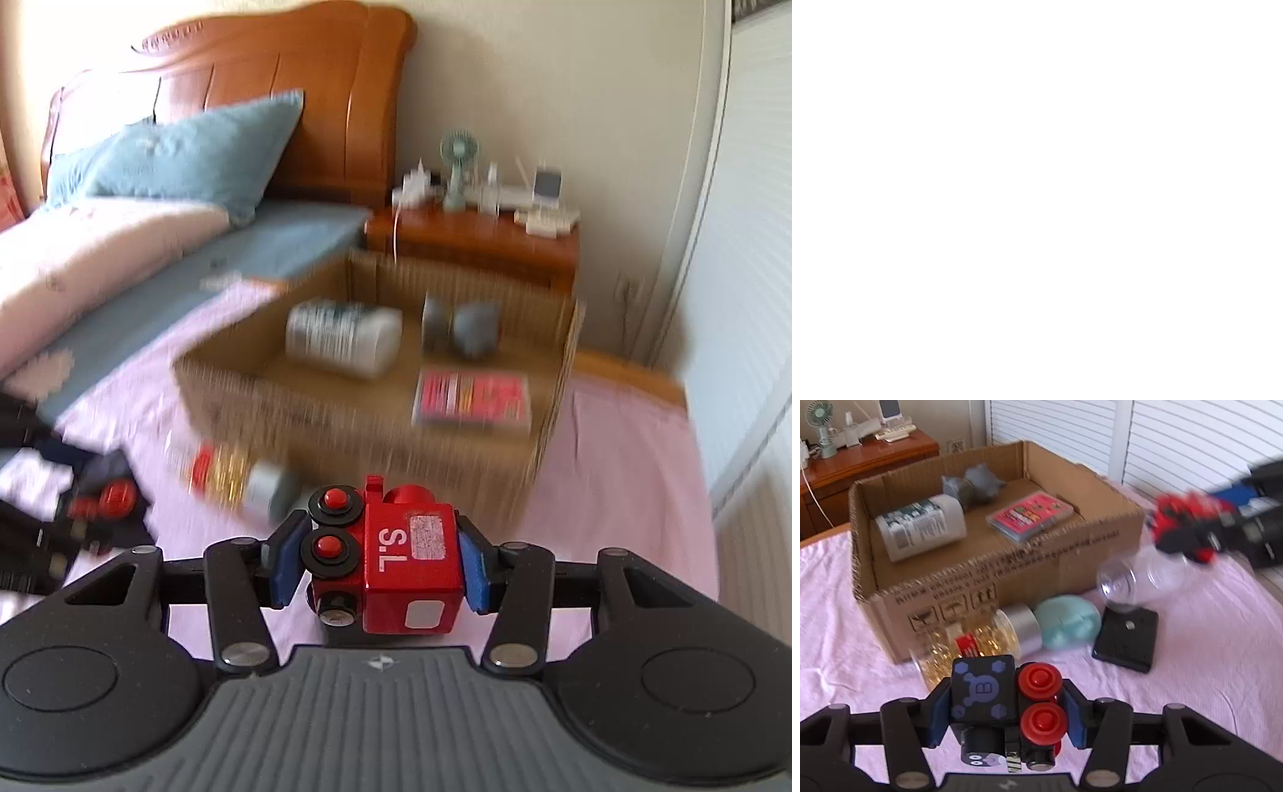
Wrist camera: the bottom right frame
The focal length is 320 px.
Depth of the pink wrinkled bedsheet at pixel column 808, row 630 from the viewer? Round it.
About 26 cm.
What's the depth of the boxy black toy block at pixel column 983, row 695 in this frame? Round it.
About 13 cm.
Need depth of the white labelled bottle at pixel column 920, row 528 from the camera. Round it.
About 29 cm.
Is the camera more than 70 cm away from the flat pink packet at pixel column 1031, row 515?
No.
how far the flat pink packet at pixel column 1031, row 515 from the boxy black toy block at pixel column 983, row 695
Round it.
About 25 cm.
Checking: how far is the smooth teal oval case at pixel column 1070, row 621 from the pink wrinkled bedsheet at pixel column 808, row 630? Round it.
About 25 cm.
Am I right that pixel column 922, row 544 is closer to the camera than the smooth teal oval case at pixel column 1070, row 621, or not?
No.
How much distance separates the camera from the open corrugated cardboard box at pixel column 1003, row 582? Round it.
About 24 cm.
